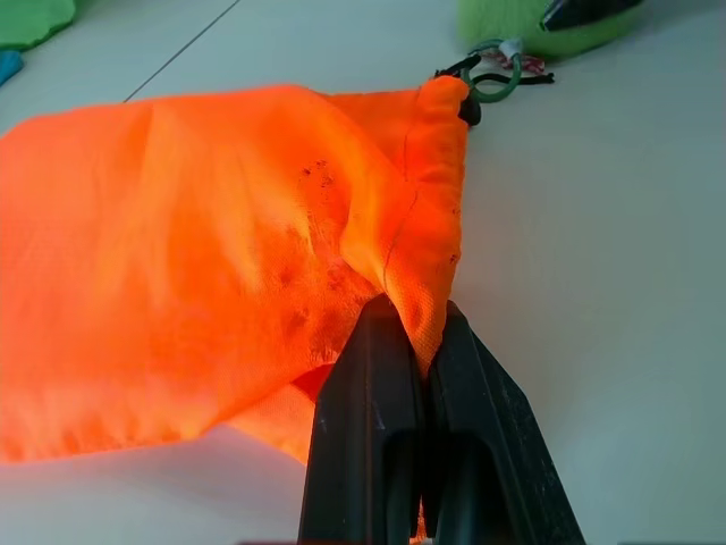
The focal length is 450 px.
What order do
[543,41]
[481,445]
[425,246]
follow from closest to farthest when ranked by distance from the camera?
[481,445], [425,246], [543,41]

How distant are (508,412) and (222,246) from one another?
3.39 inches

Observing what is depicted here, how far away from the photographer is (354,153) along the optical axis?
11.2 cm

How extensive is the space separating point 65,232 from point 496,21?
0.586ft

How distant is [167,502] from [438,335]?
0.315 ft

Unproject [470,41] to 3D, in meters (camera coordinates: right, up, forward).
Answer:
(0.045, 0.098, 0.188)

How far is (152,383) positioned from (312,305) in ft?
0.167

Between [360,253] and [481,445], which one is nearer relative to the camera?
[481,445]

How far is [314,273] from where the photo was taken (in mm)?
105

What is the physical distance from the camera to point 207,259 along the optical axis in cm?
12.2

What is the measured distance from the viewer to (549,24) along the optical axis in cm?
17.1

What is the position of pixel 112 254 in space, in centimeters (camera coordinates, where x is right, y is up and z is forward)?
(-7.8, 0.6, 13.9)

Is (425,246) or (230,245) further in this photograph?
(230,245)

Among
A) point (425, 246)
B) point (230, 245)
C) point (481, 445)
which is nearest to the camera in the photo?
point (481, 445)

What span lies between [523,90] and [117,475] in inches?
7.46

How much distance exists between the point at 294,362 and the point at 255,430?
24 mm

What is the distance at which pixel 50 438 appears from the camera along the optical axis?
0.428 ft

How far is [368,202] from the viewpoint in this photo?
95mm

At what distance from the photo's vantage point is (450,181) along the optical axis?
104 millimetres

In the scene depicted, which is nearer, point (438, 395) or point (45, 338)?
point (438, 395)

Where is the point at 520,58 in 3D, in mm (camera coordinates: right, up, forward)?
(62, 86, 176)

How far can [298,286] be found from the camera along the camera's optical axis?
10.7cm

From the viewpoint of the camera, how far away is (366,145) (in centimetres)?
11.2
